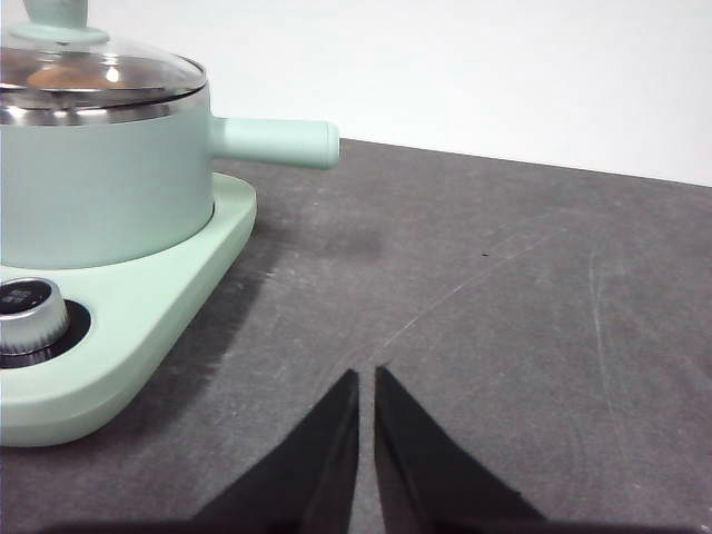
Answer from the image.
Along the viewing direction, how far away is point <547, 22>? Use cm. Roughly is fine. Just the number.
62

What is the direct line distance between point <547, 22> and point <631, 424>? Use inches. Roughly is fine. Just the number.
20

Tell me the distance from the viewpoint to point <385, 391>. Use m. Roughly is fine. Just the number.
0.11

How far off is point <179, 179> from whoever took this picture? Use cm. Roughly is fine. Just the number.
30

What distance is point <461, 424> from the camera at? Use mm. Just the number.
284

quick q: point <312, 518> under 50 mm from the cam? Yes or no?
no

